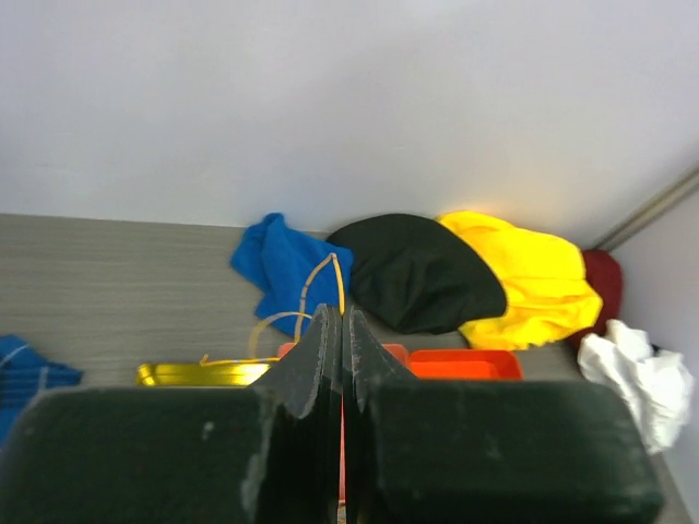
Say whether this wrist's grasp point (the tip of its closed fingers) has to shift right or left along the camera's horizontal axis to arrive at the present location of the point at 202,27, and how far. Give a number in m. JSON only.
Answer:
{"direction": "left", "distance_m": 0.147}

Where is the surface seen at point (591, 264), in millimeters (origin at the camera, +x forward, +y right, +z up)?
(811, 459, -1)

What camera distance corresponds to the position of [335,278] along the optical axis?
675mm

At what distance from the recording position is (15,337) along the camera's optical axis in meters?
0.52

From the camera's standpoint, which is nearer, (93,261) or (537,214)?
(93,261)

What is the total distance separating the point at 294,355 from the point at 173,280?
600 millimetres

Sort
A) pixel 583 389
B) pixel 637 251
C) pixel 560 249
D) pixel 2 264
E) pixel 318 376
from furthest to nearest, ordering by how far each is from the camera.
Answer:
pixel 637 251
pixel 560 249
pixel 2 264
pixel 318 376
pixel 583 389

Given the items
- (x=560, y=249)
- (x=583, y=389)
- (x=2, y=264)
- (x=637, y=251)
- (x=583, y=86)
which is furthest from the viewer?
(x=637, y=251)

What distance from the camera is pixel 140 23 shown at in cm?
42.2

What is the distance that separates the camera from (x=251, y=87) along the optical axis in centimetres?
49.8

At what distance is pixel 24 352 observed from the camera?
0.50 m

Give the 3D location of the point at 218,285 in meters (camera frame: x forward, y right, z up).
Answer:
(0.656, -0.201, -0.032)

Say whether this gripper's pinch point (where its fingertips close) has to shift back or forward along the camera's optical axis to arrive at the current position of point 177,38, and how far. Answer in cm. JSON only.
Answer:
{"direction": "forward", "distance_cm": 29.0}

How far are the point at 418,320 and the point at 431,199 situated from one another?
205mm

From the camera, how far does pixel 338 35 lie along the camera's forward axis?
1.492 feet

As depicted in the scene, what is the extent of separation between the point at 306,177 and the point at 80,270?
13.88 inches

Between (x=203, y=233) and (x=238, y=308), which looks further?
(x=203, y=233)

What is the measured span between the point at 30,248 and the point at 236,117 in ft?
1.20

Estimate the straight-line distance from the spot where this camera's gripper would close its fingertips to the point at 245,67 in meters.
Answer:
0.42

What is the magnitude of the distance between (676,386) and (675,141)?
1.241ft

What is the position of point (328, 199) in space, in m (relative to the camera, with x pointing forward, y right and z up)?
(0.684, -0.036, 0.104)

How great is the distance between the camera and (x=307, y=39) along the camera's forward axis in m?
0.46

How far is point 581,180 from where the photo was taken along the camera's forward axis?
0.71 m

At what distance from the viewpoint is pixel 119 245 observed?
25.52 inches

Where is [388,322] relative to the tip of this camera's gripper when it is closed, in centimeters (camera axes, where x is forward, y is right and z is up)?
(49.3, 6.0, -6.9)

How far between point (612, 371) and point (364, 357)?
2.403ft

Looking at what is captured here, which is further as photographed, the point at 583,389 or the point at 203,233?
the point at 203,233
